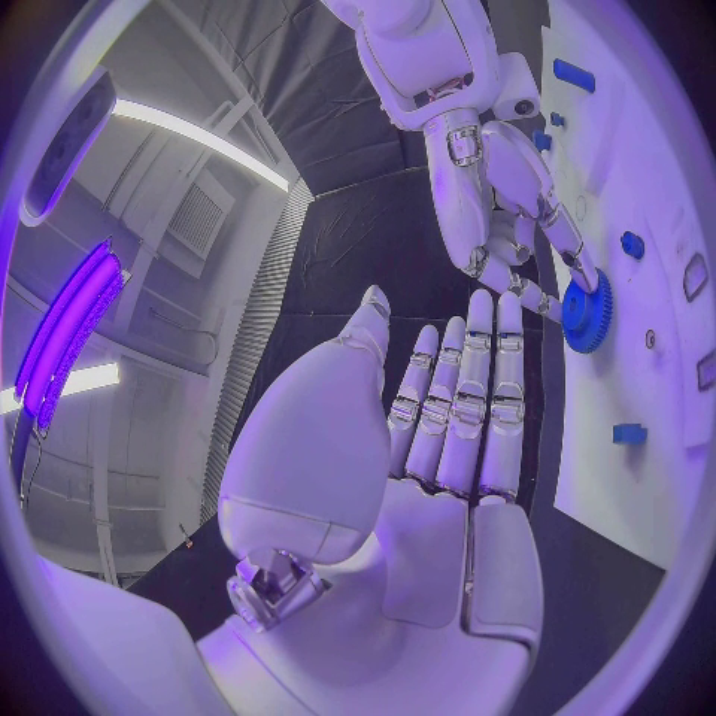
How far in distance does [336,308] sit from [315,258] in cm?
34.9

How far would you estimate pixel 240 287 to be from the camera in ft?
4.992

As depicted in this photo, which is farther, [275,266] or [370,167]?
[275,266]

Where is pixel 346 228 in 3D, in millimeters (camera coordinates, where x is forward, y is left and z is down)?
(1039, 84, -595)

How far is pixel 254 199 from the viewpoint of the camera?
1865 millimetres

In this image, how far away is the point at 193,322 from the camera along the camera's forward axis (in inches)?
61.10

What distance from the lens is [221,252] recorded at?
1.755m

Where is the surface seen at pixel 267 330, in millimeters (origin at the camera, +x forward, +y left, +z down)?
(1209, 604, -158)

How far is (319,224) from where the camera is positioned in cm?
116.1

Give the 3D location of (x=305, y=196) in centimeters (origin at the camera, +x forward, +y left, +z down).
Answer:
(145.6, 48.1, -112.4)

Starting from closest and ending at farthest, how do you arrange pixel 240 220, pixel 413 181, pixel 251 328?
pixel 413 181
pixel 251 328
pixel 240 220

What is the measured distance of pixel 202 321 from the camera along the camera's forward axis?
5.131ft

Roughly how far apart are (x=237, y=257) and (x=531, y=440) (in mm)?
2350

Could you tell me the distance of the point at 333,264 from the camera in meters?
1.011

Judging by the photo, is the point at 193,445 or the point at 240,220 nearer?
the point at 193,445

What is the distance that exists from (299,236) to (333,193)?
34.4cm

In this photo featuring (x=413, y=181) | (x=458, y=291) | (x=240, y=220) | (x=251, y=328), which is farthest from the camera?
(x=240, y=220)

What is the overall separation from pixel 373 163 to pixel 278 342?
3.457 feet

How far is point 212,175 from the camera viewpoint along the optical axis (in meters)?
1.419

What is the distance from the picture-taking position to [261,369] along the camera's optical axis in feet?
3.516

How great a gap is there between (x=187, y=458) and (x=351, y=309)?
179.4 cm

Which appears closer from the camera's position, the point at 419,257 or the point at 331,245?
the point at 419,257

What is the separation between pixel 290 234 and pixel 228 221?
48.30 inches
